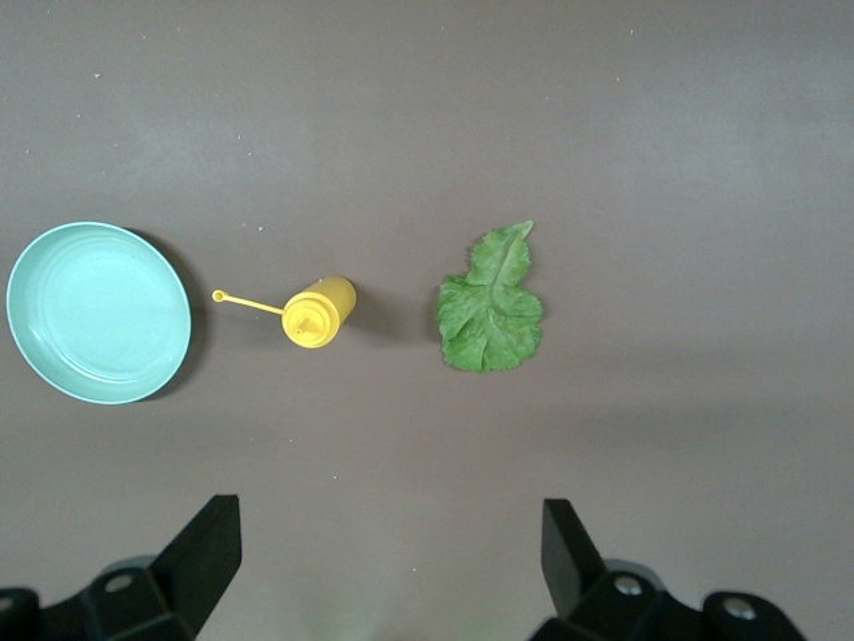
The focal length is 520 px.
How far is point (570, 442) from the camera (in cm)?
59.0
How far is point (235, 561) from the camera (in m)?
0.146
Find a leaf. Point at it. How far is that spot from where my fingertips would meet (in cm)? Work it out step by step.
Where the fingertips would meet: at (396, 511), depth ≈ 16.4 cm
Leaf: at (487, 317), depth ≈ 55.4 cm
Forward = object depth − fingertip depth = 55.4 − 16.4 = 39.0 cm
Right of the fingertips ≈ 7.2 cm
Down from the fingertips ≈ -6.6 cm
Distance = √(forward² + right² + down²) = √(39.0² + 7.2² + (-6.6)²) = 40.2 cm
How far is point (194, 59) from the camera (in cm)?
52.3
